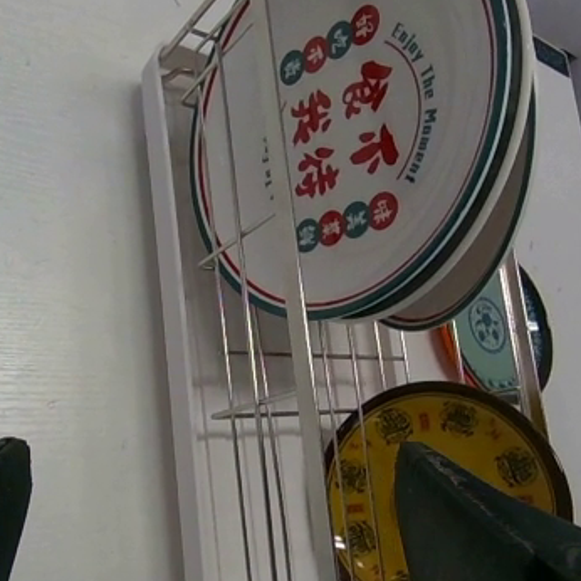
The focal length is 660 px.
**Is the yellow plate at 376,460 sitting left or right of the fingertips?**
Right

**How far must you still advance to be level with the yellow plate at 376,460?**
14.7 centimeters

